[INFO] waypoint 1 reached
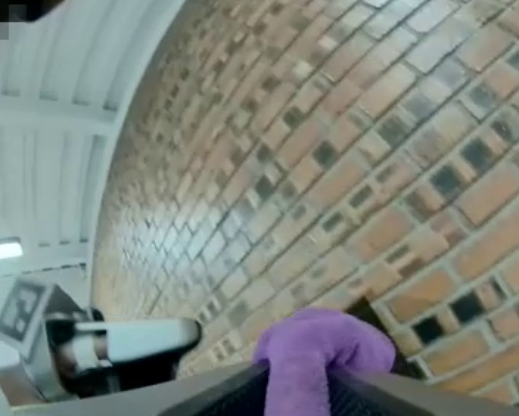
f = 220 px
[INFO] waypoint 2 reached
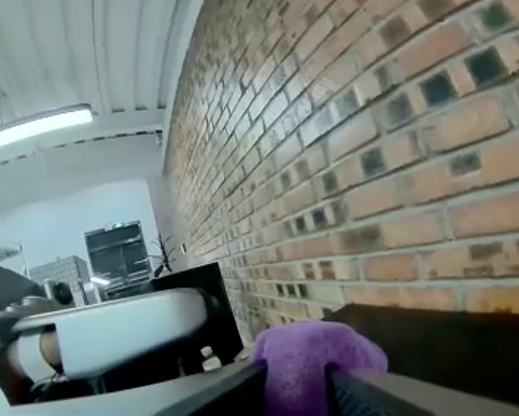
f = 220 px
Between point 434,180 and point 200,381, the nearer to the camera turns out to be point 200,381.
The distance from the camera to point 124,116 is 225 cm.
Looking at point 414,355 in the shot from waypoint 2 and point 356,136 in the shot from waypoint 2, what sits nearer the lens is point 414,355 in the shot from waypoint 2.
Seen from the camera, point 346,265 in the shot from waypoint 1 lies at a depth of 37 cm.
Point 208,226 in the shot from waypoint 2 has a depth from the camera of 134 cm.
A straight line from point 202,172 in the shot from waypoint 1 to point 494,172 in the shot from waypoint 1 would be 68 cm long.
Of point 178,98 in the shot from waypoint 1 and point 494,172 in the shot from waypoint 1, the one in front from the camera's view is point 494,172 in the shot from waypoint 1.
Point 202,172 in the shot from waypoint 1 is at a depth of 67 cm.
